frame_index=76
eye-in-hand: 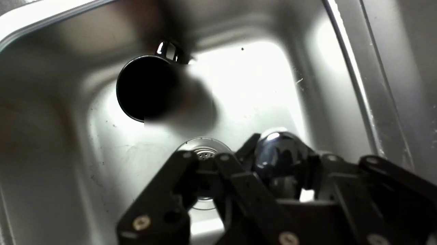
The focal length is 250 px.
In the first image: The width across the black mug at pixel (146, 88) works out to 0.092 meters.
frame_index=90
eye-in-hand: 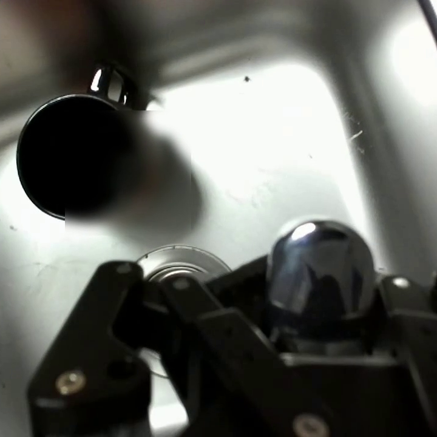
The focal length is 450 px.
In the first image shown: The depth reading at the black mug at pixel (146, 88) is 0.325 meters.
